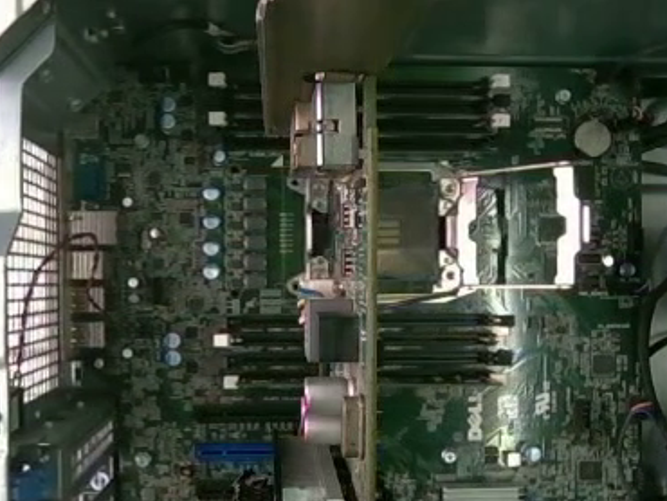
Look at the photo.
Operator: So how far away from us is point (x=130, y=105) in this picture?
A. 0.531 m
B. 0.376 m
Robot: B
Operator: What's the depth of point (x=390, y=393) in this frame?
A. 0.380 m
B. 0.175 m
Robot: A
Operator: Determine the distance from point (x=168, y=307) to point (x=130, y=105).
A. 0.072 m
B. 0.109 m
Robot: B
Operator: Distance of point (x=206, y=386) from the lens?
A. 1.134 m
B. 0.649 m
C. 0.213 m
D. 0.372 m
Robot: D
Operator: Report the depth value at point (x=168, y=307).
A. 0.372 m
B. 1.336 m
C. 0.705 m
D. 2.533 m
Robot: A
